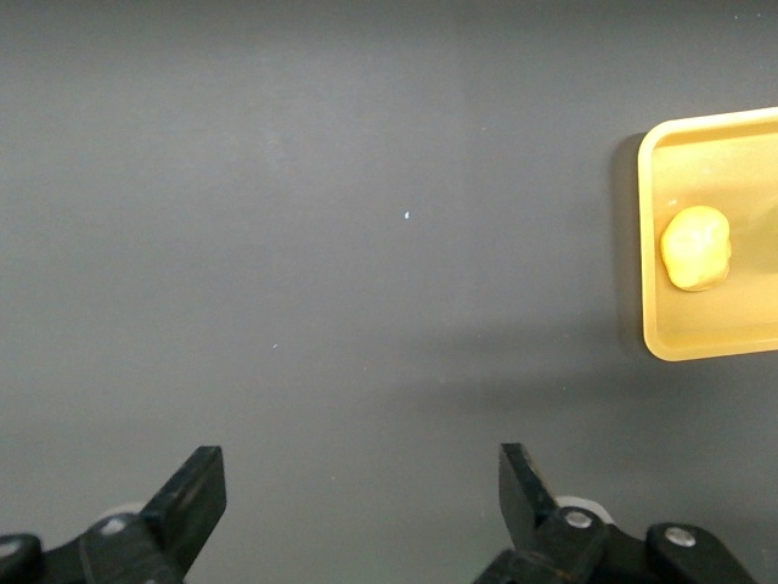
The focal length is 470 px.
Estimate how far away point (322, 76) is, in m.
0.50
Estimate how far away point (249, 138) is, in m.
0.51
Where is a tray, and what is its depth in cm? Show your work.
Position in the image: (705, 351)
Edges: (707, 117), (707, 357)
Size in the image = 357 - 117 = 240 px
Actual size ≈ 25.8 cm
Depth = focal length · actual size / size in the image = 470 · 25.8 / 240 = 50.5 cm
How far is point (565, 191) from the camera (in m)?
0.52
